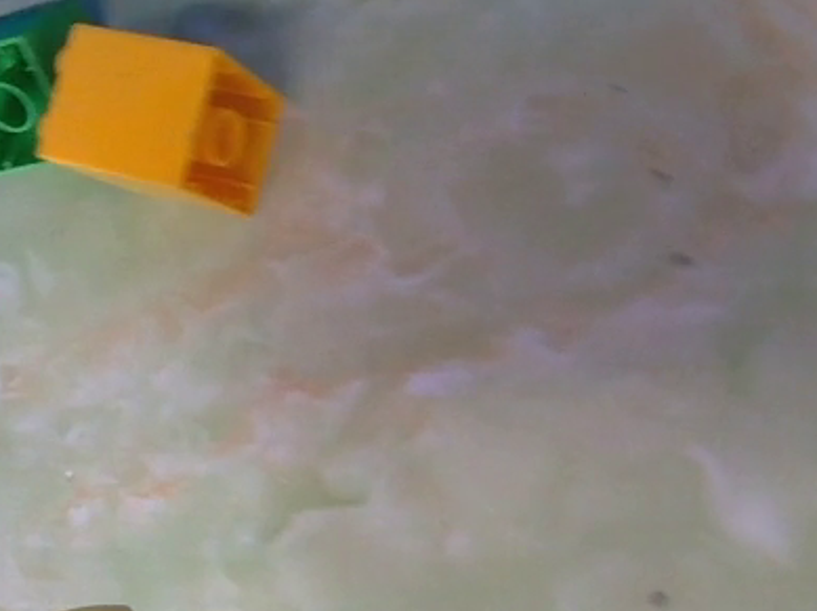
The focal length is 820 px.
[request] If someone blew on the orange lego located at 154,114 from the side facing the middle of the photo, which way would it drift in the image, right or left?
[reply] left
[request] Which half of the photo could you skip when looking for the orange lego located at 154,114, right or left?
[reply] right
